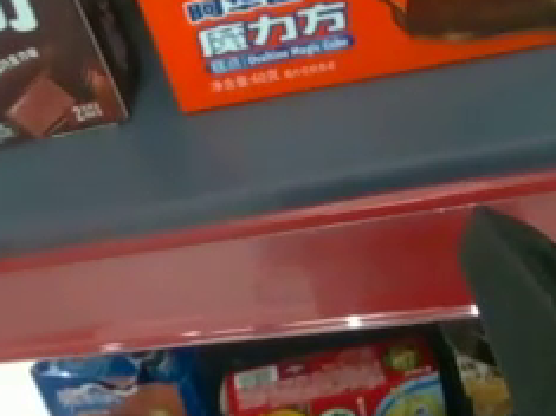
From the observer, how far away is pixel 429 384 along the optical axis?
560 mm

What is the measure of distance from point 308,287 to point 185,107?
0.083 m

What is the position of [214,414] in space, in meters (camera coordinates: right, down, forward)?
(-0.050, 0.166, 0.618)

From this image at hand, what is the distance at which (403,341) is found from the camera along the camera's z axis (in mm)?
571

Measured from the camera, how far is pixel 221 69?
27.4cm

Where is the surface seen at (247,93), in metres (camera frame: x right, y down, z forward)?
(-0.012, -0.039, 0.279)

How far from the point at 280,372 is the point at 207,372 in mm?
67

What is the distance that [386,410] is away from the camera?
1.874 feet

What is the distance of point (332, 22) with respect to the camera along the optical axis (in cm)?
26.1

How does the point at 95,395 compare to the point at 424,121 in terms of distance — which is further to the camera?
the point at 95,395

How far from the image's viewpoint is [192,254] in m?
0.243

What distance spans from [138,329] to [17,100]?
0.094 metres

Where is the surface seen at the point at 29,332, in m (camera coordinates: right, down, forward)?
(-0.087, 0.044, 0.264)

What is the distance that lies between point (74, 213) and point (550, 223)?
141 millimetres

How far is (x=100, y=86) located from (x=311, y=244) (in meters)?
0.093

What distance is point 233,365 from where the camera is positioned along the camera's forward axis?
60.0cm

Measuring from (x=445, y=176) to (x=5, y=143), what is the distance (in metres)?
0.156

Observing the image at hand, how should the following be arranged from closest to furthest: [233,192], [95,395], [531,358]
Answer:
1. [531,358]
2. [233,192]
3. [95,395]

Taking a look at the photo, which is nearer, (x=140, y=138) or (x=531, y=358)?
(x=531, y=358)

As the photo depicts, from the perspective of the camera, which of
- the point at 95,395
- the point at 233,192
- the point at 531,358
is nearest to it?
the point at 531,358

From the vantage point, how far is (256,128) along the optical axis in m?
0.268

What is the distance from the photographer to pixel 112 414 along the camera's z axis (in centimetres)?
60.2

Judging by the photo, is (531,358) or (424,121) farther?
(424,121)
